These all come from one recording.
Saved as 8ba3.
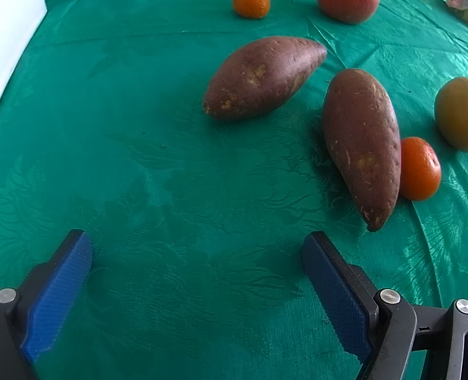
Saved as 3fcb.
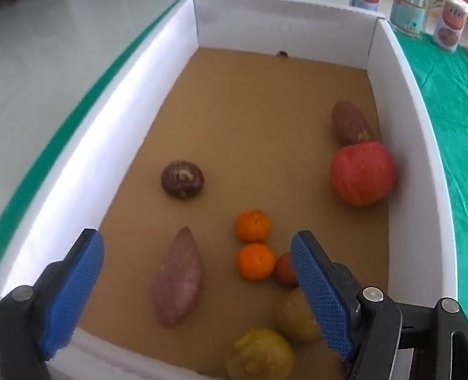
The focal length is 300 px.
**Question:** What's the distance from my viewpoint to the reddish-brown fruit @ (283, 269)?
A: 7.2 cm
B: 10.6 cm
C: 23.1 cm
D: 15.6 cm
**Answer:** C: 23.1 cm

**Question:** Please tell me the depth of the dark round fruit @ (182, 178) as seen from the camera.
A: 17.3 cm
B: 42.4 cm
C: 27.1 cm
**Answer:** C: 27.1 cm

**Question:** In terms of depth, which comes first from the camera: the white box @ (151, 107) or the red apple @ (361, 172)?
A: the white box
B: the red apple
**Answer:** B: the red apple

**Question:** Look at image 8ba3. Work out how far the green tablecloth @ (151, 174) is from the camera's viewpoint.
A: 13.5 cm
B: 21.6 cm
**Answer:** A: 13.5 cm

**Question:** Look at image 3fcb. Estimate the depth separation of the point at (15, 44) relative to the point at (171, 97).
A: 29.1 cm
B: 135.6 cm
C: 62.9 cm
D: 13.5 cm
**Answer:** B: 135.6 cm

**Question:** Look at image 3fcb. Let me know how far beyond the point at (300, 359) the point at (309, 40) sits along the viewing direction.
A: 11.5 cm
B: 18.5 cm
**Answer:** B: 18.5 cm

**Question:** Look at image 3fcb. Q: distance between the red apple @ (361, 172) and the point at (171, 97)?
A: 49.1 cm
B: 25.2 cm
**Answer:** B: 25.2 cm

